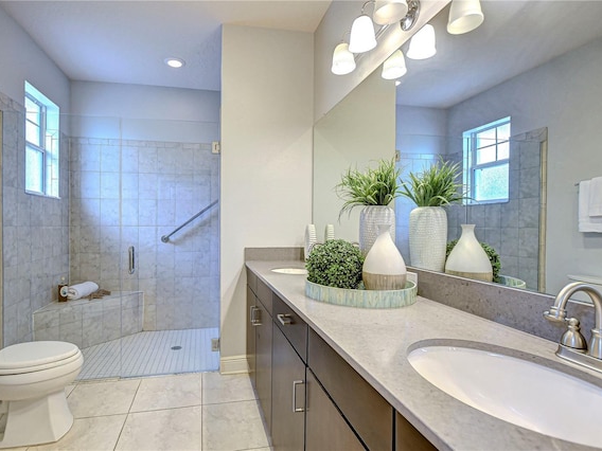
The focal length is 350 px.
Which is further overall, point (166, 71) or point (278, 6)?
point (166, 71)

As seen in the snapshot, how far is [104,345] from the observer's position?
2.96 m

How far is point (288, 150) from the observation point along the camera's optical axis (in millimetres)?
2764

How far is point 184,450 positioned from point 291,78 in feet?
8.42

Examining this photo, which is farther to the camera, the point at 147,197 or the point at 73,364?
the point at 147,197

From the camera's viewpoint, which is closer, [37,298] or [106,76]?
[37,298]

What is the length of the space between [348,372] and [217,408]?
1.61 meters

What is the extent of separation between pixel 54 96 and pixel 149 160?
1057 mm

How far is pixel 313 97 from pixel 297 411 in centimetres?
232

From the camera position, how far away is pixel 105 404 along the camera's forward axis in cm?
214

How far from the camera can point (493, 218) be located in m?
1.16

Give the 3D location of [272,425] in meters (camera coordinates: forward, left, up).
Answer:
(1.62, 0.13, -0.93)

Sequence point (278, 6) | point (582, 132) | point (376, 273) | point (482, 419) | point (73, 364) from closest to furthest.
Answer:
point (482, 419) → point (582, 132) → point (376, 273) → point (73, 364) → point (278, 6)

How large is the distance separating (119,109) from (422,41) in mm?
3274

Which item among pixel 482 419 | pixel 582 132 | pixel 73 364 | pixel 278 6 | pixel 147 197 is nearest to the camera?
pixel 482 419

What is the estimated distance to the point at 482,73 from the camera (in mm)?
1189

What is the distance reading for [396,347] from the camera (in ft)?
2.76

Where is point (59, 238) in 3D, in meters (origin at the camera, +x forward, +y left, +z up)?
(3.05, 2.13, -0.12)

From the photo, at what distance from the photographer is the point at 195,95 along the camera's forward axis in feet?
12.5

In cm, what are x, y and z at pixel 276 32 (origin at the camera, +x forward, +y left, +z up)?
(272, 20, 152)

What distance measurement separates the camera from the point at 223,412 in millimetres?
2049

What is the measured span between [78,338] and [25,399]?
4.34 feet

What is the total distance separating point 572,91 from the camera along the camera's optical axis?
2.83 feet
